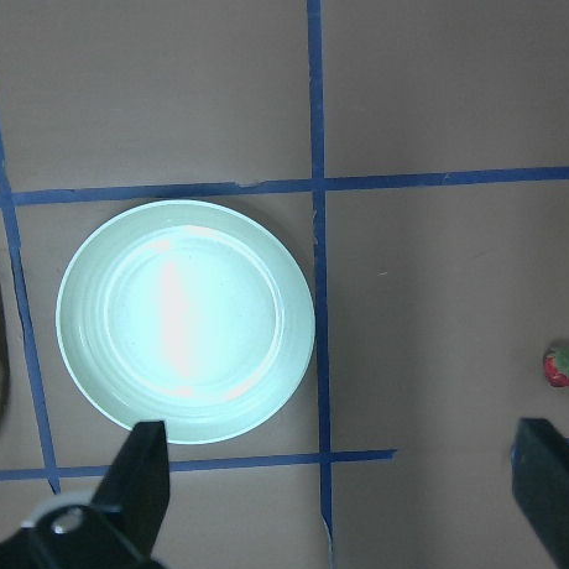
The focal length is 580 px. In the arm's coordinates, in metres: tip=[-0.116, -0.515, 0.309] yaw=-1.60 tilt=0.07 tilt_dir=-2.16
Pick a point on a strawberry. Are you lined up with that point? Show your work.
Strawberry: pixel (564, 364)
Spot straight below the gripper: (299, 251)
Gap right in the picture ≈ 0.215 m
Gap up in the picture ≈ -0.098 m
Picture right, in the arm's axes = (cos(yaw), sin(yaw)) = (cos(-1.60), sin(-1.60)) = (-0.029, -1.000)
Picture up, in the arm's axes = (-sin(yaw), cos(yaw)) = (1.000, -0.029)
Move = gap right × picture right + gap up × picture up = 0.215 × (-0.029, -1.000) + (-0.098) × (1.000, -0.029) = (-0.104, -0.212) m
Goal = tip + move = (-0.116, -0.515) + (-0.104, -0.212) = (-0.220, -0.727) m
Distance to move = √((-0.104)² + (-0.212)²) = 0.236 m
Lined up (within 0.02 m)? 0.236 ≥ 0.02, so no
